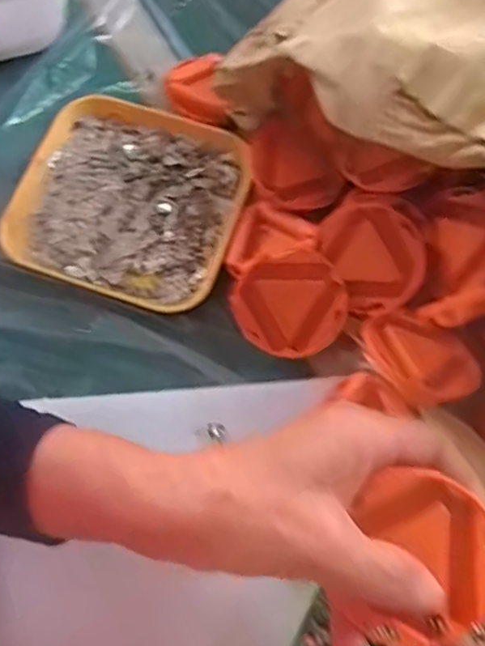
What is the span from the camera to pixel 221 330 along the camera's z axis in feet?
1.33

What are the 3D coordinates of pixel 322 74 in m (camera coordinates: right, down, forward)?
(0.040, -0.126, 0.331)

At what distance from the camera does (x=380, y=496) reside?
0.821ft

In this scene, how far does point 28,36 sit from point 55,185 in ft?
0.40

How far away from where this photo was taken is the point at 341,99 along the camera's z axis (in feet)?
1.07

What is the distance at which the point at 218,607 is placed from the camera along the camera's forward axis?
0.33m

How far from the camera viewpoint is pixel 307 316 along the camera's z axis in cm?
39.7

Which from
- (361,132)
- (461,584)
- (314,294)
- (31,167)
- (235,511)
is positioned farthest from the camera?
(31,167)

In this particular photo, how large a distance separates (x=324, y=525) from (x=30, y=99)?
37.4cm

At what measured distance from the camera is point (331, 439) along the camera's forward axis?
23.9 centimetres

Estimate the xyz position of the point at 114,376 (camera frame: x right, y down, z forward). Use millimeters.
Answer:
(-78, 33, 391)

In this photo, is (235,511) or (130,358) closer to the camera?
(235,511)

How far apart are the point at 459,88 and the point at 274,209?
6.44 inches

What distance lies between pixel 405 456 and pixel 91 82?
0.36m

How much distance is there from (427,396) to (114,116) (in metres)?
0.30

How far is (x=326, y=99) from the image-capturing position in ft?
1.11

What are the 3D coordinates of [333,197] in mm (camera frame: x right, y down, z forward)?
(59, -83, 432)

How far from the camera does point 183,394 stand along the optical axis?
0.39 m

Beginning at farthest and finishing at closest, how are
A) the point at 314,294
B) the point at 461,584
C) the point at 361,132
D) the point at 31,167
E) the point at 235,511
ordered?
the point at 31,167
the point at 314,294
the point at 361,132
the point at 461,584
the point at 235,511

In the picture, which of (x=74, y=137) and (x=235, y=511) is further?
(x=74, y=137)

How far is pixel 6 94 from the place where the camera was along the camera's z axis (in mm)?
461

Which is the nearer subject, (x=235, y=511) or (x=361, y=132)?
(x=235, y=511)

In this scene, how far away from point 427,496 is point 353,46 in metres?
0.21
